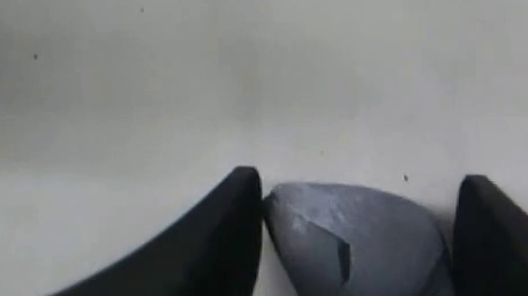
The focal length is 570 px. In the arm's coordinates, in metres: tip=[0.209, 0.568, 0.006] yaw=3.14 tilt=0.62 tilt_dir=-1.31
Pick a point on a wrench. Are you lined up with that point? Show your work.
Wrench: pixel (359, 257)
Where the gripper would land if it went straight down: (353, 230)
Offset right in the image ≈ 0.002 m
Offset up in the image ≈ -0.004 m
Image right, in the arm's axes = (cos(yaw), sin(yaw)) = (cos(3.14), sin(3.14)) = (-1.000, 0.002)
Image up, in the arm's axes = (-sin(yaw), cos(yaw)) = (-0.002, -1.000)
Move = offset right × image right + offset up × image up = 0.002 × (-1.000, 0.002) + (-0.004) × (-0.002, -1.000) = (-0.002, 0.004) m
Target = tip + move = (0.209, 0.568) + (-0.002, 0.004) = (0.207, 0.572) m
Length of the move = √((-0.002)² + 0.004²) = 0.004 m
Lined up (within 0.02 m)? 0.004 < 0.02, so yes
